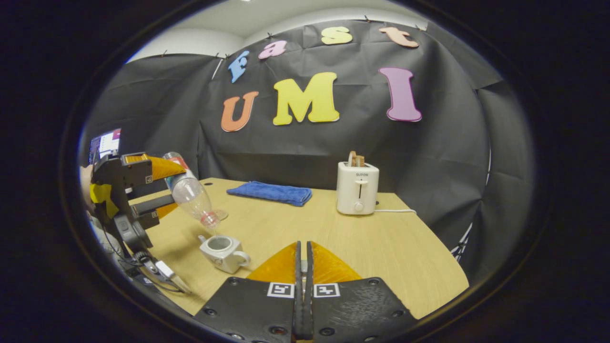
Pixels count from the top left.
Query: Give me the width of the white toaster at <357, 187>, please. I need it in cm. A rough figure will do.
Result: 13 centimetres
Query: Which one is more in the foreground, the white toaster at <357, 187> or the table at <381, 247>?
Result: The table
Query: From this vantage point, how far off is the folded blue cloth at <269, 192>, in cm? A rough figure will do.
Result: 61 centimetres
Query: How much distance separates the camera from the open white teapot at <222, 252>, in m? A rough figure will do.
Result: 0.18 metres
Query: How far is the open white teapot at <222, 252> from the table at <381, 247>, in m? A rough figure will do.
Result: 0.31 metres
